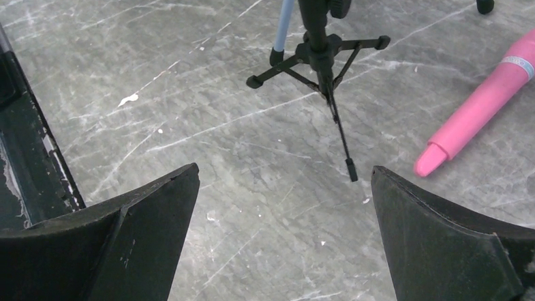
* **lateral correction for the pink microphone near (x=530, y=55):** right
* **the tripod near (x=319, y=0) lateral side vs the fingertips:** right
* **forward gap from fingertips along the gripper's axis to the tripod near (x=319, y=0):** 111 millimetres
* **the pink microphone near (x=530, y=55) forward distance from tips along the gripper's axis:** 200 millimetres
